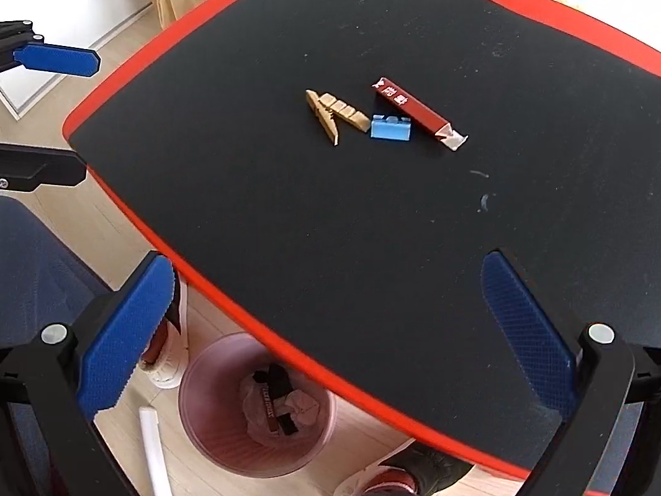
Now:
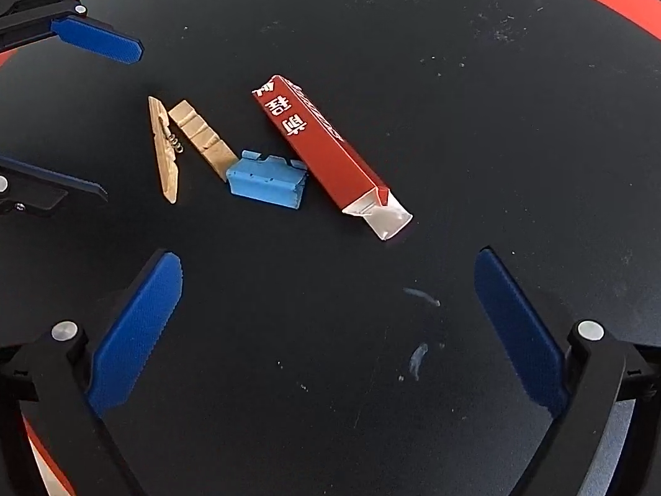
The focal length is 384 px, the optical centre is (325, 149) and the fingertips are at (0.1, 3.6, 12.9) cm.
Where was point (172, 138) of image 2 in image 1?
[328, 112]
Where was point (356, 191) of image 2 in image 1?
[440, 126]
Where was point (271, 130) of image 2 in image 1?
[387, 103]
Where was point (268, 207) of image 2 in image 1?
[392, 141]
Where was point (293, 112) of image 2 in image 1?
[398, 94]
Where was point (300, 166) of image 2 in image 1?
[406, 119]
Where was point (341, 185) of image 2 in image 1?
[432, 123]
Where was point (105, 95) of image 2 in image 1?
[262, 93]
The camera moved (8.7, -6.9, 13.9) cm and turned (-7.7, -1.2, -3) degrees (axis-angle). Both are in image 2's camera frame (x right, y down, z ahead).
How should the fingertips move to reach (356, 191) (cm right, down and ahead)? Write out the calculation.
Same point in image 1: (440, 126)
Lens distortion: small
Without the rotation = (440, 126) rotated by (7.7, 1.2, 3) degrees = (453, 80)
Parallax in y = 80 − 191 = -111 px
Pixels from centre = 80 − 149 = -69 px
Depth = (focal length × move down − pixels from centre × move ahead) / parallax = (384 × (-6.9) − (-69) × 13.9) / (-111) = (-2649.6 − (-959.1)) / (-111) = -1690.5 / (-111) = 15.2 cm
Right of the camera = (x − centre x) × depth / focal length = (356 − 325) × 15.2 / 384 = 1.2 cm
Down from the camera = (y − centre y) × depth / focal length = (191 − 149) × 15.2 / 384 = 1.7 cm
Offset = (right, down, depth) − fingertips = (1.2, 1.7, 15.2) − (0.1, 3.6, 12.9) = (1.1, -1.9, 2.3) cm
Would closing now pinch that exact spot? no
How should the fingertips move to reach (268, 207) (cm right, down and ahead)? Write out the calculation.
Same point in image 1: (392, 141)
Lens distortion: small
Without the rotation = (392, 141) rotated by (7.7, 1.2, 3) degrees = (403, 93)
Parallax in x = 403 − 268 = 135 px
Pixels from centre = 403 − 325 = 78 px
Depth = (focal length × move right − pixels from centre × move ahead) / parallax = (384 × 8.7 − 78 × 13.9) / 135 = (3340.8 − 1084.2) / 135 = 2256.6 / 135 = 16.7 cm
Right of the camera = (x − centre x) × depth / focal length = (268 − 325) × 16.7 / 384 = -2.5 cm
Down from the camera = (y − centre y) × depth / focal length = (207 − 149) × 16.7 / 384 = 2.5 cm
Offset = (right, down, depth) − fingertips = (-2.5, 2.5, 16.7) − (0.1, 3.6, 12.9) = (-2.6, -1.1, 3.8) cm
Would closing now pinch that exact spot? no
